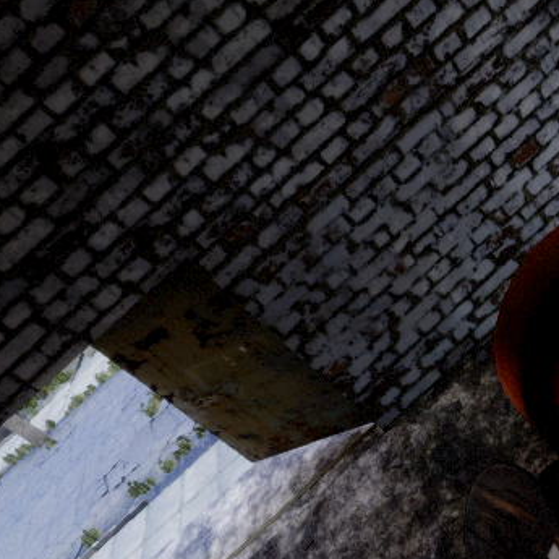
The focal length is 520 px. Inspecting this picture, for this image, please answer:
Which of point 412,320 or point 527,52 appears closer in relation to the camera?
point 527,52

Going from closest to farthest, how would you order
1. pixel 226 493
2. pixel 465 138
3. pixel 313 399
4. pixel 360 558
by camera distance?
pixel 465 138, pixel 360 558, pixel 313 399, pixel 226 493

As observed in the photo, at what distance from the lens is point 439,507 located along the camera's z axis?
630 cm

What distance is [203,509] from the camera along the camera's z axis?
10.6m

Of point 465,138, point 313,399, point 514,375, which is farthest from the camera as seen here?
point 313,399

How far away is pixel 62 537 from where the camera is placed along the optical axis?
47.0 feet

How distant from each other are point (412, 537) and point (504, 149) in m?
4.89

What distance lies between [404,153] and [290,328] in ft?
8.70

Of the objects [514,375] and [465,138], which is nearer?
[514,375]

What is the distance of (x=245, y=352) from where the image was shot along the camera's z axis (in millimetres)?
7628

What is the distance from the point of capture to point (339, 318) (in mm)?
6862

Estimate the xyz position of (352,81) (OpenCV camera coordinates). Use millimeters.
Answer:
(848, -2282, 5717)

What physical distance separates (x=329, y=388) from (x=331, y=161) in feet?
11.2

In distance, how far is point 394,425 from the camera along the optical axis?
765 cm

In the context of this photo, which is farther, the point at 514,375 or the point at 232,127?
the point at 232,127

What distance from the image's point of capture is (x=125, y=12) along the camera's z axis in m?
5.22

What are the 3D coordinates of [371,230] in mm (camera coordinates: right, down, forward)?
(1192, -626, 6451)

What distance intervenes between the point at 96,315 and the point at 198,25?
11.3 feet

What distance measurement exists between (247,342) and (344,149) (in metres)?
3.05

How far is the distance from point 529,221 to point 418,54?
2776 mm

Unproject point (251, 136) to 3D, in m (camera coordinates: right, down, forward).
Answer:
(-0.29, -1.62, 5.83)

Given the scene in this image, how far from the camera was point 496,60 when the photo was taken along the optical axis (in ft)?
19.0

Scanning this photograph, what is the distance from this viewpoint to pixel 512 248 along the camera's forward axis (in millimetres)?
6816
